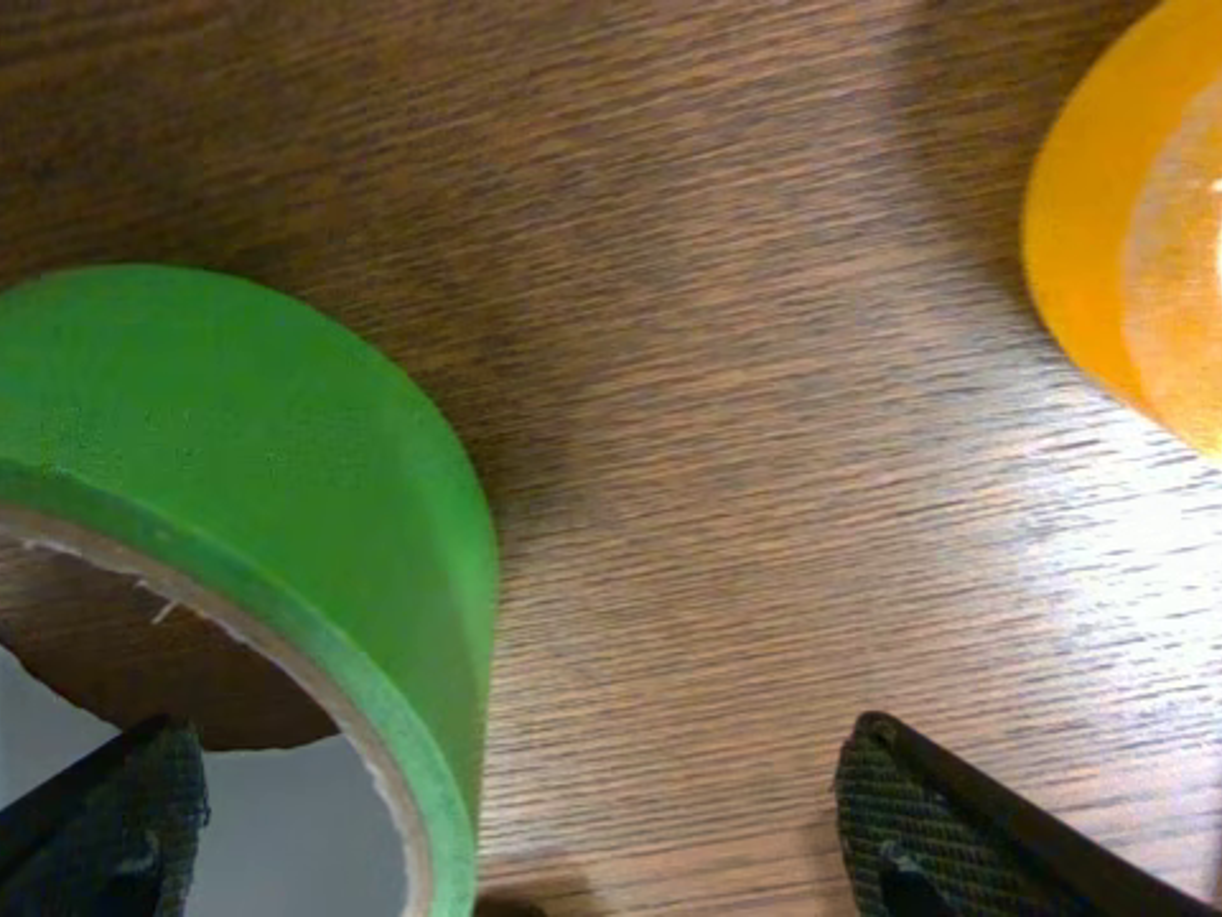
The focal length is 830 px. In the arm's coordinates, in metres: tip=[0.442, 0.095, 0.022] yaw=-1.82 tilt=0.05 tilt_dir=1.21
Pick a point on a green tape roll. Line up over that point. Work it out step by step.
Green tape roll: at (141, 419)
Spot straight below the gripper: (534, 596)
Offset right in the image ≈ -0.031 m
Offset up in the image ≈ 0.046 m
Image right, in the arm's axes = (cos(yaw), sin(yaw)) = (cos(-1.82), sin(-1.82)) = (-0.247, -0.969)
Image up, in the arm's axes = (-sin(yaw), cos(yaw)) = (0.969, -0.247)
Move = offset right × image right + offset up × image up = -0.031 × (-0.247, -0.969) + 0.046 × (0.969, -0.247) = (0.052, 0.019) m
Goal = tip + move = (0.442, 0.095) + (0.052, 0.019) = (0.494, 0.114) m
Length of the move = √(0.052² + 0.019²) = 0.055 m
Already lined up (within 0.02 m)? 0.055 ≥ 0.02, so no
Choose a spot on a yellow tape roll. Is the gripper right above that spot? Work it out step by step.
Yellow tape roll: at (1210, 92)
Spot straight below the gripper: (534, 596)
Offset right in the image ≈ 0.062 m
Offset up in the image ≈ 0.070 m
Image right, in the arm's axes = (cos(yaw), sin(yaw)) = (cos(-1.82), sin(-1.82)) = (-0.247, -0.969)
Image up, in the arm's axes = (-sin(yaw), cos(yaw)) = (0.969, -0.247)
Move = offset right × image right + offset up × image up = 0.062 × (-0.247, -0.969) + 0.070 × (0.969, -0.247) = (0.053, -0.077) m
Goal = tip + move = (0.442, 0.095) + (0.053, -0.077) = (0.495, 0.018) m
Length of the move = √(0.053² + (-0.077)²) = 0.093 m
Lined up (within 0.02 m)? 0.093 ≥ 0.02, so no
